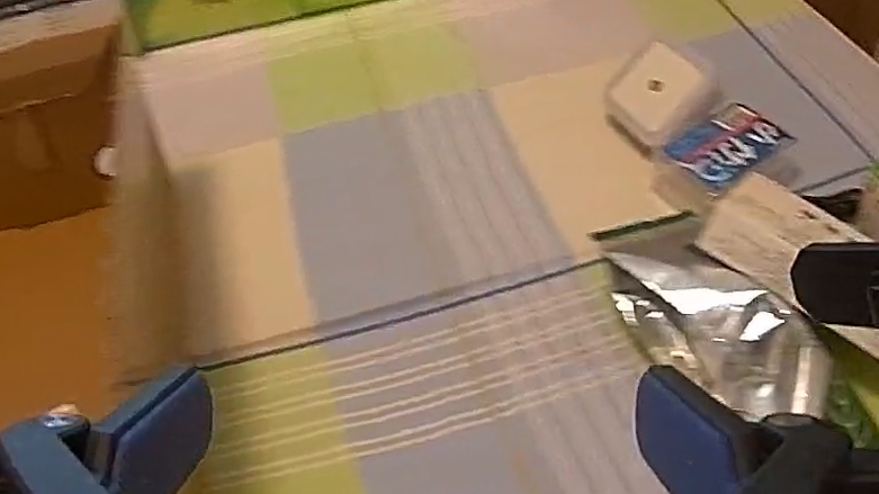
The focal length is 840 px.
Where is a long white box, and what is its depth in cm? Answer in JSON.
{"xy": [770, 214], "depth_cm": 38.5}
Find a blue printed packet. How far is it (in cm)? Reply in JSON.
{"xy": [730, 146], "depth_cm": 46.9}
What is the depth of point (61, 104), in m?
0.454
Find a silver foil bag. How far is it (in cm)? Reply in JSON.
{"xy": [714, 326], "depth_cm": 36.5}
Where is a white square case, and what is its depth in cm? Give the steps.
Position in the image: (657, 96)
Opposite edges: (623, 133), (694, 62)
Apparent size = √((694 − 623)² + (133 − 62)²) = 100 px
Real size ≈ 6.3 cm
Distance from the camera = focal length × real size ÷ apparent size = 840 × 6.3 ÷ 100 = 52.9 cm
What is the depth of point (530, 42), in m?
0.623
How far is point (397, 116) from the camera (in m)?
0.563
